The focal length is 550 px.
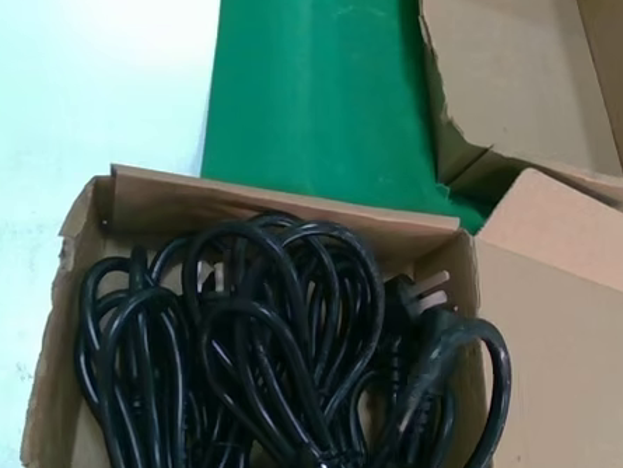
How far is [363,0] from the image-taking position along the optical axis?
41.0cm

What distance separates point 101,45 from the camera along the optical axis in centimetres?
33.1

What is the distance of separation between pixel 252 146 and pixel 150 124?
0.060 meters

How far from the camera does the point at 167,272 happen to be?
26.3 centimetres

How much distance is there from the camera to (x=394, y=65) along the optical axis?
0.393 metres

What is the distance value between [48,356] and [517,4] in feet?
1.499

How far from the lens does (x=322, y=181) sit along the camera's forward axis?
33.2cm

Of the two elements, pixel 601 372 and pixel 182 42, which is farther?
pixel 182 42

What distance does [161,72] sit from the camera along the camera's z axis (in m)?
0.337

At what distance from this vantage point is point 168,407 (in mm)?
224

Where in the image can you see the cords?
[266,332]

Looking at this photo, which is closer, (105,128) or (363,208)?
(363,208)

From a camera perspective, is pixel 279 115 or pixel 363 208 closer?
pixel 363 208

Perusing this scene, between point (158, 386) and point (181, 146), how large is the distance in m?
0.149

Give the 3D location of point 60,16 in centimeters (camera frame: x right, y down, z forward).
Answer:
(-14.9, -12.9, 32.9)

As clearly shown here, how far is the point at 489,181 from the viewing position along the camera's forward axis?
1.145 feet

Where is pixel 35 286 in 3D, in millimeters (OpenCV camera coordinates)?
(-135, 26, 265)

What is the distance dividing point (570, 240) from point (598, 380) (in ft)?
0.275
